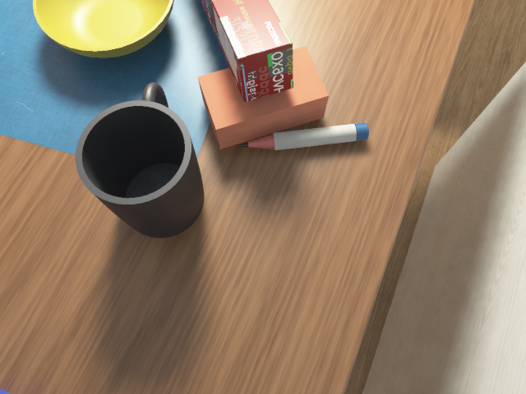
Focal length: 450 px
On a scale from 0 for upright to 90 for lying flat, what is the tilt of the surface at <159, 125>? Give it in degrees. 1 deg.
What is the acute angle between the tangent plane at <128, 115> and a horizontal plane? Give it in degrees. 90 deg.
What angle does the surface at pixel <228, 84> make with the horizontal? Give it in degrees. 0 deg.
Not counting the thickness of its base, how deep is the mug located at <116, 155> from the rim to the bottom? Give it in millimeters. 92 mm.
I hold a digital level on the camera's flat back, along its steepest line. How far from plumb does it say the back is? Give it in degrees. 70 deg.
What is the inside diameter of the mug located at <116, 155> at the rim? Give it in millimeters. 71 mm.
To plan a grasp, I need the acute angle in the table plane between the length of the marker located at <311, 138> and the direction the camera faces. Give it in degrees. 83 deg.
